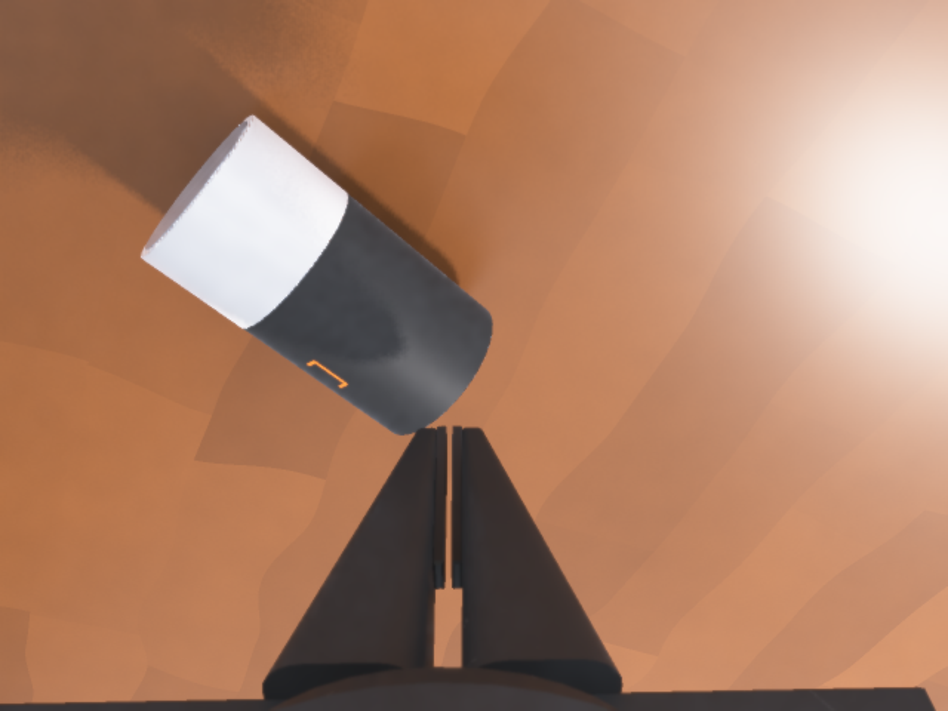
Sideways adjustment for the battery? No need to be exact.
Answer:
Left 1 in.
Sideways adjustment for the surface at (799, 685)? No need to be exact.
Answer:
Right 5 in.
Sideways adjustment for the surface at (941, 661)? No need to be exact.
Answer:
Right 6 in.
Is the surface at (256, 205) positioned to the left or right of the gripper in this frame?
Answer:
Left.
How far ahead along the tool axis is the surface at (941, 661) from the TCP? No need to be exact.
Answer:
2 in.
